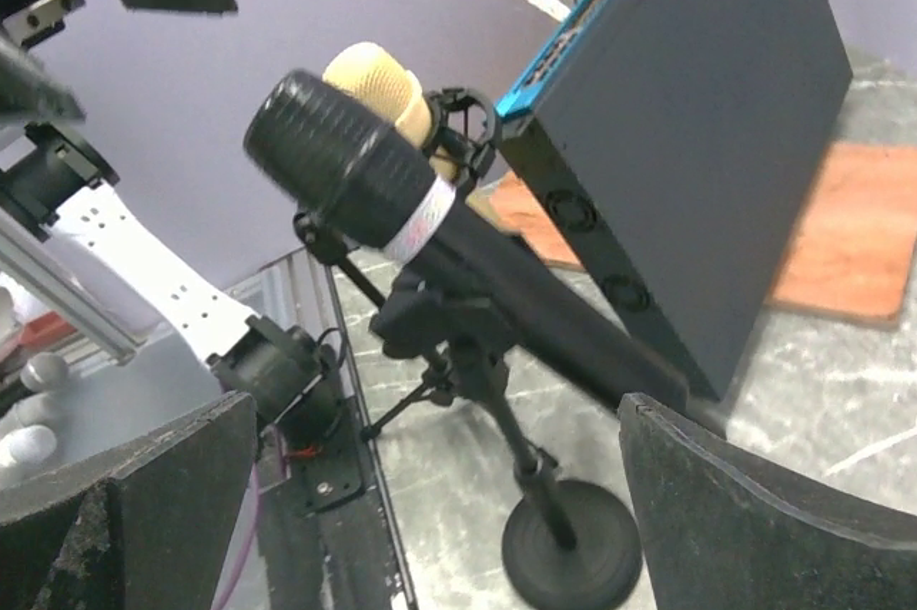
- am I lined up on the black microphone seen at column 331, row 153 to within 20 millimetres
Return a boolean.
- false
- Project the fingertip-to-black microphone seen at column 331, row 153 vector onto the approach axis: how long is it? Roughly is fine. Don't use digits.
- ninety-five millimetres
